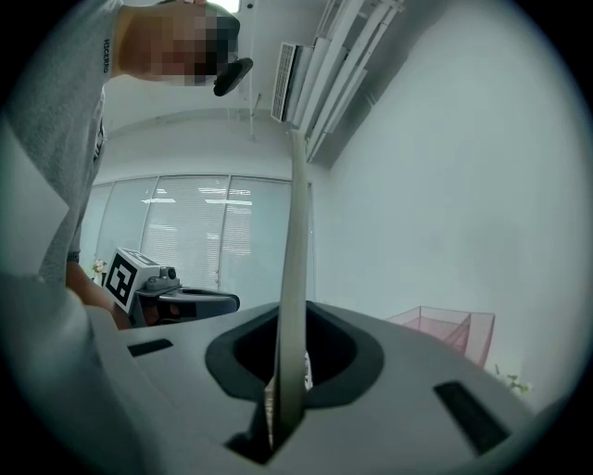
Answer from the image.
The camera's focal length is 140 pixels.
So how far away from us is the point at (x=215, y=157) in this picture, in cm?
It's roughly 168.6 centimeters from the lens.
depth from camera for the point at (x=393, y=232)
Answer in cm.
Approximately 85.5 centimeters.
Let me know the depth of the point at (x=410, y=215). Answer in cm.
It's 72.6 centimeters away.
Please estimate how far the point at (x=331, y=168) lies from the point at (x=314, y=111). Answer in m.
About 0.848 meters.
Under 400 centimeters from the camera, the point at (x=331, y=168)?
Yes.
